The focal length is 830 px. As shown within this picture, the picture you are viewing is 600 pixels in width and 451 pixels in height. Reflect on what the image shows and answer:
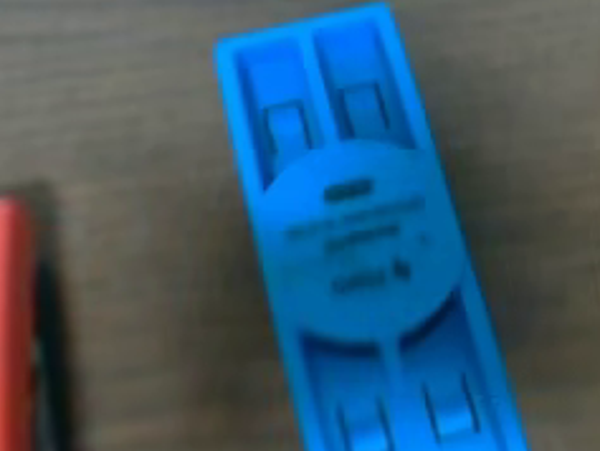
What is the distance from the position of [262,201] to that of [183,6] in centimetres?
9.1

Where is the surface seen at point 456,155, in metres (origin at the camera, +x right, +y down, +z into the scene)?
(0.047, -0.021, 0.241)

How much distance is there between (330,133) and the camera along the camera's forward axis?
0.219 metres

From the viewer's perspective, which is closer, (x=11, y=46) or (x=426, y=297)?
(x=426, y=297)

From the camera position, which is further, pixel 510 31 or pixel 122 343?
pixel 510 31

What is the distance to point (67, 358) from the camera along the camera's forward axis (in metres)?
0.235

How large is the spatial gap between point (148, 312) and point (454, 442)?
0.094 m

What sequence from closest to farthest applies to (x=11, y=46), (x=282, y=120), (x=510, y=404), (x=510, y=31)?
(x=510, y=404) < (x=282, y=120) < (x=510, y=31) < (x=11, y=46)

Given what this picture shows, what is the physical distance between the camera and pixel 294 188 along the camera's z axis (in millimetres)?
214

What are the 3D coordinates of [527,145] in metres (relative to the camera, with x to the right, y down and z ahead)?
(0.068, -0.024, 0.239)

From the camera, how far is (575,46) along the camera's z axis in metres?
0.250

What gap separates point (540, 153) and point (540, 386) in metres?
0.070

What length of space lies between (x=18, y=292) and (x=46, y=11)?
10.9cm

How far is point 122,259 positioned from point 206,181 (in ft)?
0.107

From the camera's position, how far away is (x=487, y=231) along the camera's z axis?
0.231 meters

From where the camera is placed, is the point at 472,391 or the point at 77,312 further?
the point at 77,312

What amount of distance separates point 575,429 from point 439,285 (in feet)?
0.182

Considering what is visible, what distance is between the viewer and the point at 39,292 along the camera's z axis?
244mm

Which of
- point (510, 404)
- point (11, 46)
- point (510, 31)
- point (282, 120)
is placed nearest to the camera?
point (510, 404)

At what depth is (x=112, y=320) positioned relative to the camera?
0.237 metres

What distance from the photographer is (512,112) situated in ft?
0.801

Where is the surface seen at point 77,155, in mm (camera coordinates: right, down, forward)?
(-64, -20, 259)

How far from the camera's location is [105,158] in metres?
0.257
